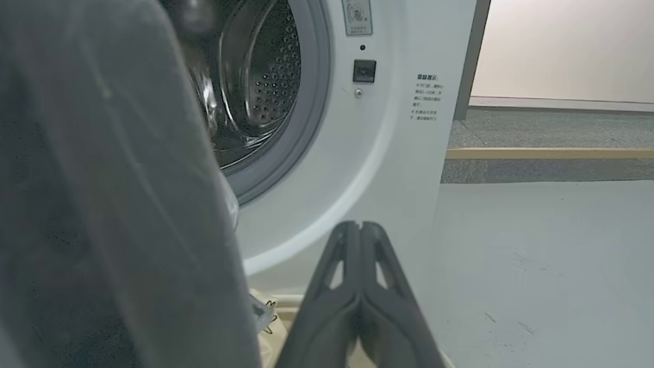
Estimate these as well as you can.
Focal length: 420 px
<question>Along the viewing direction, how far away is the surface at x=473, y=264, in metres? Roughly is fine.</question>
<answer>Its depth is about 0.92 metres.</answer>
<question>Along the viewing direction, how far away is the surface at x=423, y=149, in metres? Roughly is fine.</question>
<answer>Its depth is about 0.45 metres.</answer>
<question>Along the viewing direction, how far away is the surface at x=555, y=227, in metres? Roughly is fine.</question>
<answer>Its depth is about 1.06 metres.</answer>
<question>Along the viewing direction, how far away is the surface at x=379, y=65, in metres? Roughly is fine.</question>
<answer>Its depth is about 0.41 metres.</answer>
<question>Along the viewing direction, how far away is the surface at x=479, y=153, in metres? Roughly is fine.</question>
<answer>Its depth is about 1.22 metres.</answer>
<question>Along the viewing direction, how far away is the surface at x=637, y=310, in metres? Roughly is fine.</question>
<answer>Its depth is about 0.80 metres.</answer>
